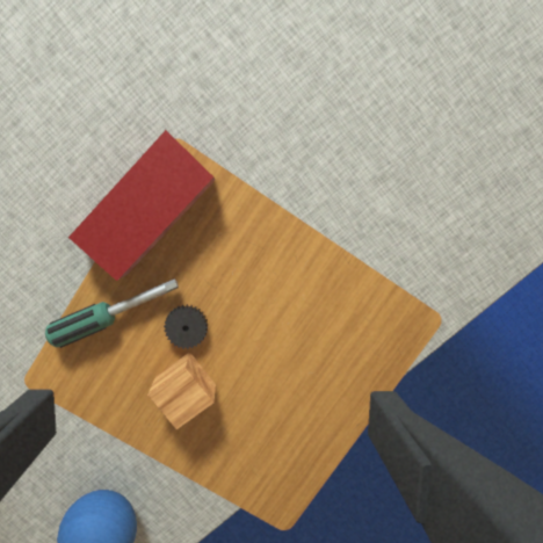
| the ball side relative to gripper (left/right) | left |
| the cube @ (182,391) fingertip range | 22.7 cm |
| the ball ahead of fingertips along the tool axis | 18.8 cm |
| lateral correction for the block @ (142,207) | 6.9 cm to the left |
